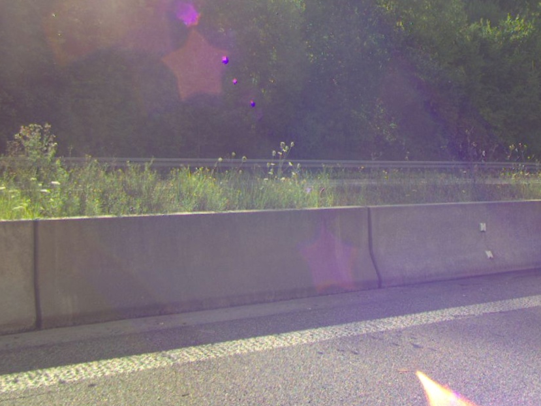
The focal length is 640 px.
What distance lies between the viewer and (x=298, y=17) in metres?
30.7

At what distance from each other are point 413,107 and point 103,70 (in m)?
19.2

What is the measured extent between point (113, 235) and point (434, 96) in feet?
102

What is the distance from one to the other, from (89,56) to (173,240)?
2359 cm

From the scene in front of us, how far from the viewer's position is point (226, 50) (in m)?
28.6

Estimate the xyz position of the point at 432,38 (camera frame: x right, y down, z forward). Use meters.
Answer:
(8.37, -8.15, 32.38)

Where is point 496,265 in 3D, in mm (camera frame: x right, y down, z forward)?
(2779, 732, 7943)

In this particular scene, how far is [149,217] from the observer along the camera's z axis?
5.92 metres

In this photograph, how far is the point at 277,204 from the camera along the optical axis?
6.91 meters

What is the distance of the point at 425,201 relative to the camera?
298 inches

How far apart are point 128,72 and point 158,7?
10.2ft

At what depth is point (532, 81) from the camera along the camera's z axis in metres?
41.7

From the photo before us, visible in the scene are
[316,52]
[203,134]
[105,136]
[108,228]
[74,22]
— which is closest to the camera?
[108,228]

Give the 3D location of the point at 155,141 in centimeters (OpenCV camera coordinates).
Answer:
(-517, -264, 2887)

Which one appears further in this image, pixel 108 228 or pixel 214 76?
pixel 214 76

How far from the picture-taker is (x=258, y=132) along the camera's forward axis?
32933 millimetres

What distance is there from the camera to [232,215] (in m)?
6.31

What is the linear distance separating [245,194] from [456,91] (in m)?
29.7

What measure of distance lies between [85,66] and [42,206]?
22385mm

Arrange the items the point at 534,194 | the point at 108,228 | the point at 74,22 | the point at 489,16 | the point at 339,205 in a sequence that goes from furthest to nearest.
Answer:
the point at 489,16 > the point at 74,22 > the point at 534,194 > the point at 339,205 > the point at 108,228

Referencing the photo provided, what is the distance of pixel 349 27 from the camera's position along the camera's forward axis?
31.6m

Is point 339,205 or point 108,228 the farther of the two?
point 339,205

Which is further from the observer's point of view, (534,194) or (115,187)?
(534,194)
